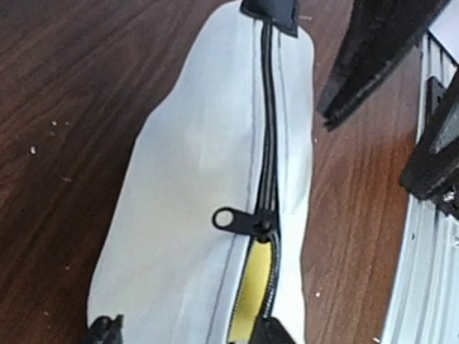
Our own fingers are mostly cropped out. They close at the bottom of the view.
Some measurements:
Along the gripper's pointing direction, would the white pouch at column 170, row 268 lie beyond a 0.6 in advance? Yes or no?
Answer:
Yes.
